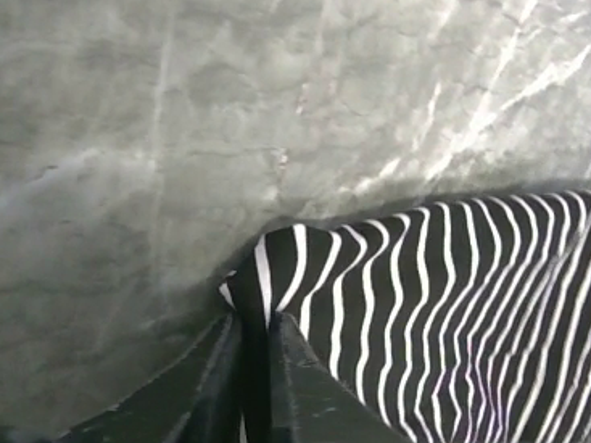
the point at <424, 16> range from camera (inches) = 6.5
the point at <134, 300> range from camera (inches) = 5.1
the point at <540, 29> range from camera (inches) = 8.2
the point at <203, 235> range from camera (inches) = 5.4
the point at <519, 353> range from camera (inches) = 10.6
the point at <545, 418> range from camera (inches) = 12.2
